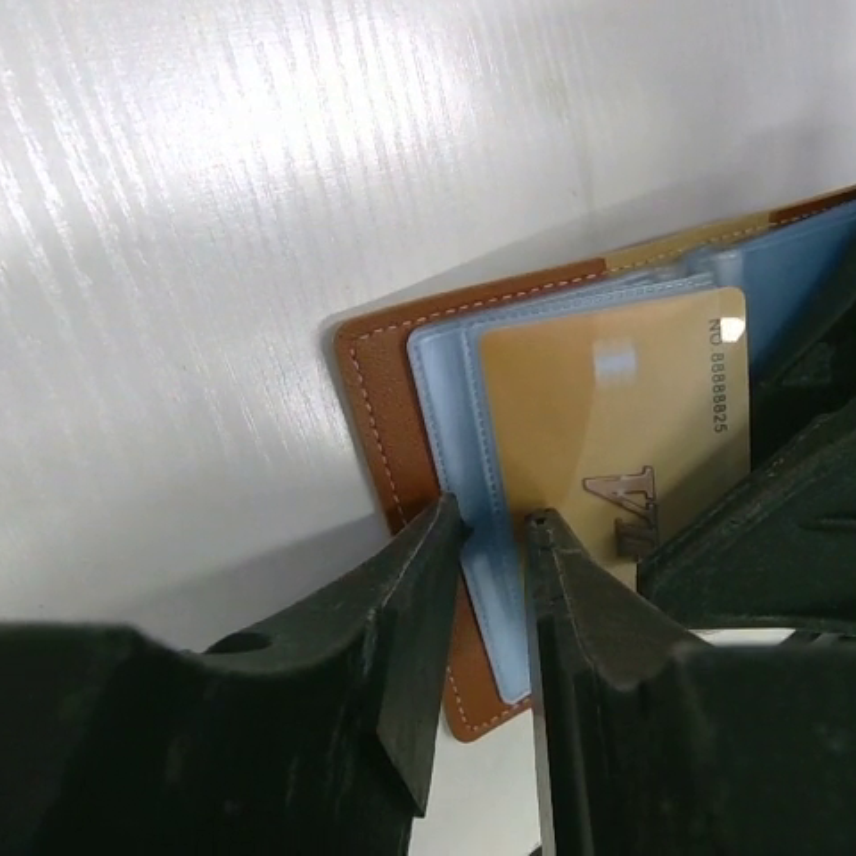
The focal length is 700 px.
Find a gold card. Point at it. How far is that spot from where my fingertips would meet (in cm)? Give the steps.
Where the fingertips would meet: at (484, 525), depth ~ 14.9 cm
Gold card: at (619, 405), depth ~ 14.7 cm
Forward = object depth - fingertip depth = 14.7 - 14.9 = -0.2 cm
Right of the fingertips ~ 2.8 cm
Down from the fingertips ~ -2.5 cm
Straight-line distance = sqrt(forward**2 + right**2 + down**2) = sqrt((-0.2)**2 + 2.8**2 + (-2.5)**2) = 3.8 cm
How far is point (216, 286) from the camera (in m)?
0.122
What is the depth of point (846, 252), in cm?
15.4
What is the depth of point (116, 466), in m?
0.117
